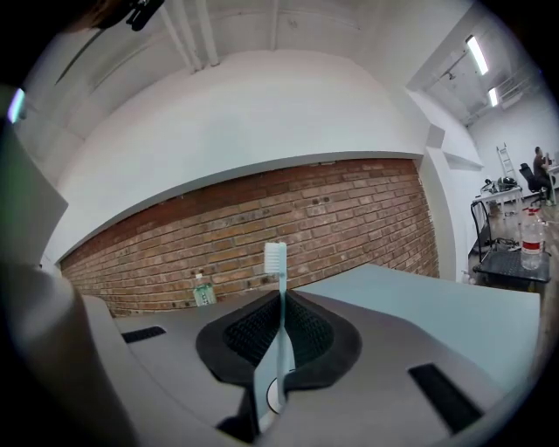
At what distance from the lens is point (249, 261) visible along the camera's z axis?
2.276ft

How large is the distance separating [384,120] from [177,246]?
1774mm

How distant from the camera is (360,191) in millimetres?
793

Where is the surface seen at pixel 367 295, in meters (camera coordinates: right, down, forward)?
(0.326, 0.271, 0.421)

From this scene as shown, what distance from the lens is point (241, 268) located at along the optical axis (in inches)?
27.02

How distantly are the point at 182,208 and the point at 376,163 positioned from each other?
1392 millimetres

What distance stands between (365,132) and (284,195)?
72.5 centimetres

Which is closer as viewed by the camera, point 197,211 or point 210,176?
point 210,176

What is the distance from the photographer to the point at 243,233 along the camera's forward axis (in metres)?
0.708

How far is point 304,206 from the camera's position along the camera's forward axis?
29.47 inches

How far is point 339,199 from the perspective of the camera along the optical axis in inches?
30.42

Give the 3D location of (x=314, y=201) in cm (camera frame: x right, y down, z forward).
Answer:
(18.6, -14.0, 75.7)

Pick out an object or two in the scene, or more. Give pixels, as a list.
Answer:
- pale toothbrush [282, 302]

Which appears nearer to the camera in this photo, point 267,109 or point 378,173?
point 267,109

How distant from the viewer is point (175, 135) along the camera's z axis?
59.7 centimetres

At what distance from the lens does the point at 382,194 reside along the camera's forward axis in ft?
2.662

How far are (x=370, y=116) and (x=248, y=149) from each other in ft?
3.195
